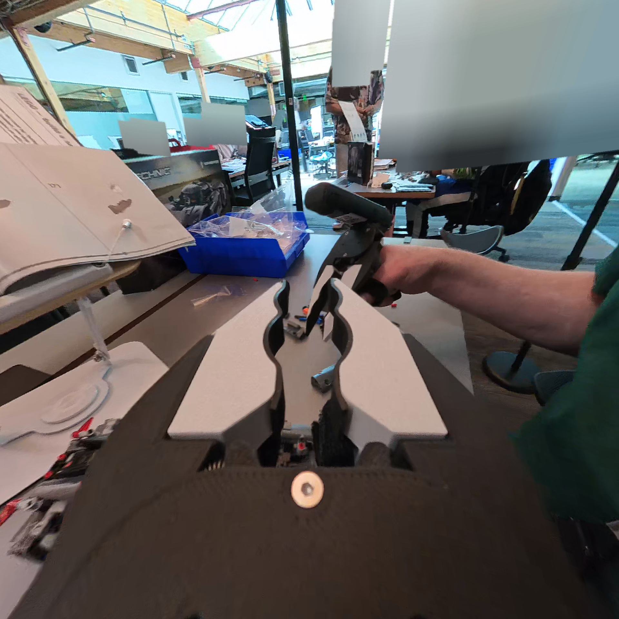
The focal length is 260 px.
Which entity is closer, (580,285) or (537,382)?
(580,285)

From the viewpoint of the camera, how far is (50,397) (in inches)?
14.41

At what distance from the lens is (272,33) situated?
4796mm

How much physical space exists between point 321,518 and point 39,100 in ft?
26.245

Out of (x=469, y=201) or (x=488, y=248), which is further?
(x=469, y=201)

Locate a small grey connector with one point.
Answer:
[323,378]

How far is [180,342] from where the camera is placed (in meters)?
0.452

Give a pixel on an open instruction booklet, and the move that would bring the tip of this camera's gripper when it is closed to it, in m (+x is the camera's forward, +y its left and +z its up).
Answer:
(83, 214), offset (0.177, 0.285, 0.105)

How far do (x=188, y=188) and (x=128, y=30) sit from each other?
705.2cm

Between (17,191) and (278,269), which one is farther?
(278,269)

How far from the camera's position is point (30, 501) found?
211 mm

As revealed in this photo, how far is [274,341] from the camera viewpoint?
101 millimetres

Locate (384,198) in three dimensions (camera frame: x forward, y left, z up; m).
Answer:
(1.712, -0.496, 0.732)

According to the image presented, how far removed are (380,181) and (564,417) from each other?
1850mm

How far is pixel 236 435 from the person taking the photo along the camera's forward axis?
6.4cm

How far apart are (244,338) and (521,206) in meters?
2.353

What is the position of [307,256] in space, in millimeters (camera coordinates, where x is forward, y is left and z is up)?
(720, 5, 148)

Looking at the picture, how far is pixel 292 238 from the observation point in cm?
64.5

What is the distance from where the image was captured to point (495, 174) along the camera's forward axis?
66.57 inches
